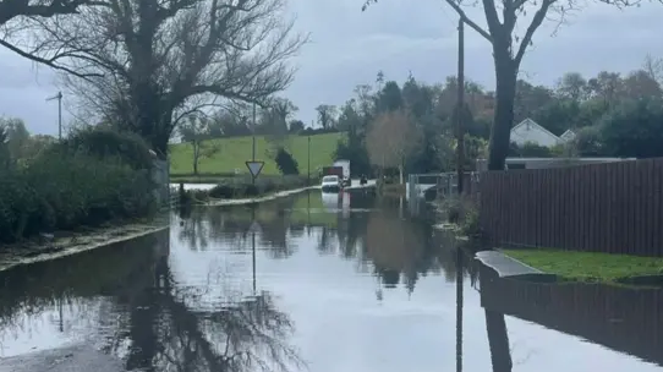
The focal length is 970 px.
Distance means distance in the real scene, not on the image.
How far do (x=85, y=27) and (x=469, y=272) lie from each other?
1144 centimetres

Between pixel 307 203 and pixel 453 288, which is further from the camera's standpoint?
pixel 307 203

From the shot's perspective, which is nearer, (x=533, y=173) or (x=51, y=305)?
(x=51, y=305)

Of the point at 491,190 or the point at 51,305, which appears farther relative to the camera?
the point at 491,190

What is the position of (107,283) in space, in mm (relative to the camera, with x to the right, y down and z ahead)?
(-4117, 1783, 17926)

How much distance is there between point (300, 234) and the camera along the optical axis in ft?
103

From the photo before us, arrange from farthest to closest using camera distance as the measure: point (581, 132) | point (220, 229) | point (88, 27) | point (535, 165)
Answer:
point (581, 132), point (535, 165), point (220, 229), point (88, 27)

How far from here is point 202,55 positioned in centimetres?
4321

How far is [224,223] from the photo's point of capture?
38.8m

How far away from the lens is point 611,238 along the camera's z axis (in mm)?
20792

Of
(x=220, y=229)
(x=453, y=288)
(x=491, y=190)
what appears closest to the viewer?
(x=453, y=288)

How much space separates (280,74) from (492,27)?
19.4 meters

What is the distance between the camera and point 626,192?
2022 centimetres

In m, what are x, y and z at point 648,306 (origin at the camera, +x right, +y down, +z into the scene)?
(4.57, 1.73, 14.02)

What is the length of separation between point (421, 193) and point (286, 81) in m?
26.5

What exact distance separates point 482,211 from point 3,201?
13.8 m

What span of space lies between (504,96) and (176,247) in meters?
11.0

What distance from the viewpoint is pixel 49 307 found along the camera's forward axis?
1491 centimetres

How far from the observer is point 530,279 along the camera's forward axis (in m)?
17.4

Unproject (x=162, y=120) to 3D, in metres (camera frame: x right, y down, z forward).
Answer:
(-8.09, -3.13, 46.58)

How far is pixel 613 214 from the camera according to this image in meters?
20.8

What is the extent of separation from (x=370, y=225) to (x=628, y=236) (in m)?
16.8

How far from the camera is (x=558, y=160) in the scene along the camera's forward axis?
4418cm
